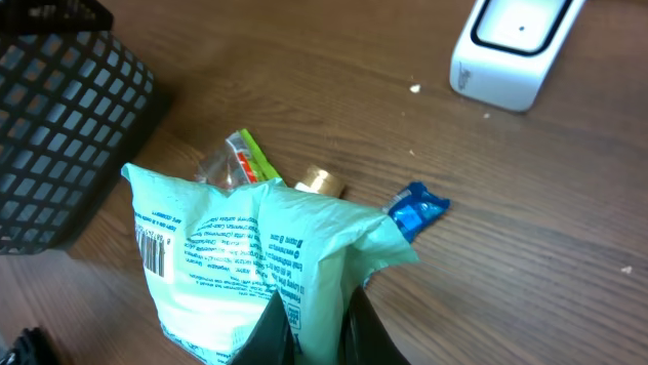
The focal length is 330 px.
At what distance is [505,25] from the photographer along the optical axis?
1.055 ft

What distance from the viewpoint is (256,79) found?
1.700 feet

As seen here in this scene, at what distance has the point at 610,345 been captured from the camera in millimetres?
275

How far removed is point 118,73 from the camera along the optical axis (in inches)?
18.57

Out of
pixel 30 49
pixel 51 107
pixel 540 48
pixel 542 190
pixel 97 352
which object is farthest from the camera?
pixel 97 352

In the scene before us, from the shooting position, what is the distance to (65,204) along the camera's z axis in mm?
503

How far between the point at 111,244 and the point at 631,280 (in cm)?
63.9

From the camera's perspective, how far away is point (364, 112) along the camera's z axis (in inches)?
16.88

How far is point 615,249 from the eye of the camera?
11.54 inches

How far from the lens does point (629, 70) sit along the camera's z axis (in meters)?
0.34

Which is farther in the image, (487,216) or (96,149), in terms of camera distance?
(96,149)

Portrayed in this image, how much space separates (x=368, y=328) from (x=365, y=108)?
387 mm

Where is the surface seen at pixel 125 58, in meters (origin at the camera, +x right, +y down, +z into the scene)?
(-0.293, -0.182, 0.482)

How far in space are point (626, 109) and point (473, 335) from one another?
26.6cm

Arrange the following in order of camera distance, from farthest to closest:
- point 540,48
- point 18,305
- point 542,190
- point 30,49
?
point 18,305, point 30,49, point 542,190, point 540,48

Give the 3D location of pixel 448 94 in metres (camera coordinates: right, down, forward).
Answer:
(0.148, -0.104, 0.395)

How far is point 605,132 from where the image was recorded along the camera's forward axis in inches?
12.80

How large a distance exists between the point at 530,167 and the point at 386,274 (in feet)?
0.60

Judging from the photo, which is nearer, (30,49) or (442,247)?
(442,247)

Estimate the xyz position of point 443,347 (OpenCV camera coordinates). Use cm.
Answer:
(11.3, 15.6, 31.5)

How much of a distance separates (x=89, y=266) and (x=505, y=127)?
621 millimetres

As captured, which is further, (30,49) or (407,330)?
(30,49)

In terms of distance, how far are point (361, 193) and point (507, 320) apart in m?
0.19
